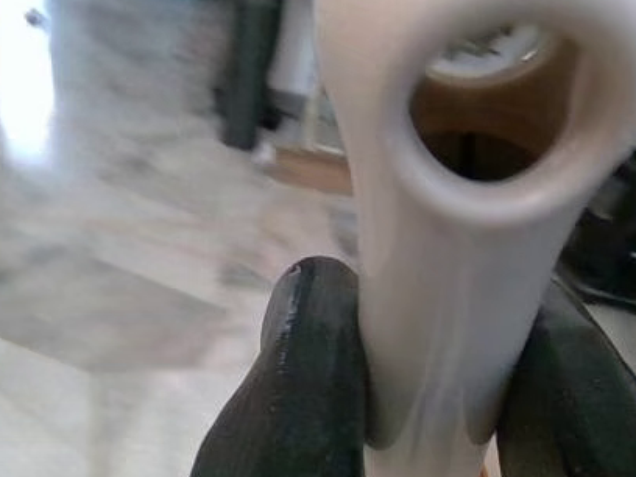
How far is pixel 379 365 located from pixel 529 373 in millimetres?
18

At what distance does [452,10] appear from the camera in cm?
6.0

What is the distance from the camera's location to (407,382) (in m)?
0.076

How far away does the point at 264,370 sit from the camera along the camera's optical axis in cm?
7.2

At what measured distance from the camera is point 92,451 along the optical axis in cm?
101.7

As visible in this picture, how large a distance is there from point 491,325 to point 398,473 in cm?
3.5

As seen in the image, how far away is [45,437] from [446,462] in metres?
1.070

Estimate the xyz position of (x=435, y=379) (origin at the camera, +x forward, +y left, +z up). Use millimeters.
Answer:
(74, -14, -17)

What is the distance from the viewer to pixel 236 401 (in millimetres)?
71

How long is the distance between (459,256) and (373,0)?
0.026 m

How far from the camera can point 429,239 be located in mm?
61

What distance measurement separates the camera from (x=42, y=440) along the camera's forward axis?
3.339 feet

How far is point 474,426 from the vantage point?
82mm

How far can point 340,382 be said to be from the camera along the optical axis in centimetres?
6.9

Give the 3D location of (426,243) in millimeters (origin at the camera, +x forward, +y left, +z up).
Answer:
(61, -11, -1)

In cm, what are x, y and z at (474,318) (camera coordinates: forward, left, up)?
(6.6, -1.7, -0.9)
